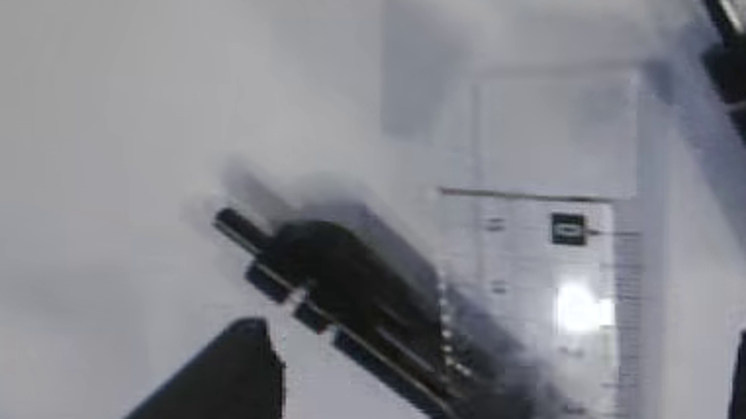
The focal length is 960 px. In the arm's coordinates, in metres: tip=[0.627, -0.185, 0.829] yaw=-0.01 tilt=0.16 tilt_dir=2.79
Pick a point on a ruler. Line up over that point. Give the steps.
Ruler: at (547, 265)
Going straight down, the gripper lands at: (518, 266)
Error right in the picture: about 0.004 m
Error up in the picture: about 0.001 m
Picture right, in the arm's axes = (cos(yaw), sin(yaw)) = (cos(-0.01), sin(-0.01)) = (1.000, -0.010)
Picture up, in the arm's axes = (-sin(yaw), cos(yaw)) = (0.010, 1.000)
Move = error right * picture right + error up * picture up = 0.004 * (1.000, -0.010) + 0.001 * (0.010, 1.000) = (0.004, 0.001) m
Target = tip + move = (0.627, -0.185) + (0.004, 0.001) = (0.631, -0.184) m
Distance to move = sqrt(0.004^2 + 0.001^2) = 0.004 m
Lined up before moving (within 0.02 m)? 0.004 < 0.02, so yes
